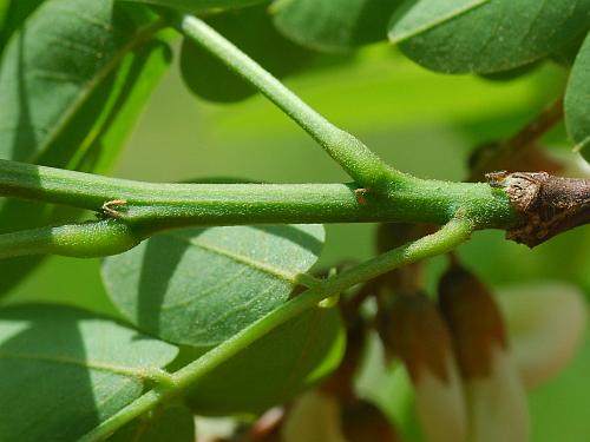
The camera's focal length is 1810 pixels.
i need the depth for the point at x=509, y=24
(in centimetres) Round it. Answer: 14 centimetres, roughly.
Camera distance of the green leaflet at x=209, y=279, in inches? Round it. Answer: Roughly 5 inches.
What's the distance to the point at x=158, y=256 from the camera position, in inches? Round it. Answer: About 6 inches.
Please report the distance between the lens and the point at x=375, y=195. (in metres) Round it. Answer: Roughly 0.13 metres.
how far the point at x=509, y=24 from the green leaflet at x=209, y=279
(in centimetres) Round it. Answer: Around 3 centimetres.
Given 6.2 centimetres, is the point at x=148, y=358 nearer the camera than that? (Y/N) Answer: N
